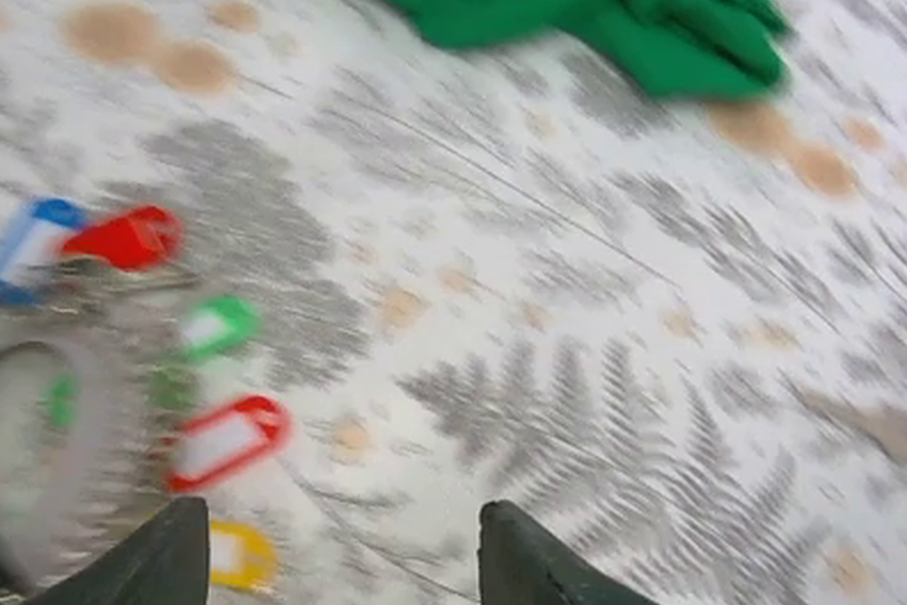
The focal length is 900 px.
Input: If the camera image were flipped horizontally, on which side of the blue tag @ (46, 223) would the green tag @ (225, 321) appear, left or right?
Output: left
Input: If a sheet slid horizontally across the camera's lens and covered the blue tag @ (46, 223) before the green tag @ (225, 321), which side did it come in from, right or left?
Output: left
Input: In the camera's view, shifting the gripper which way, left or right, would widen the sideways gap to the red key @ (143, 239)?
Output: right
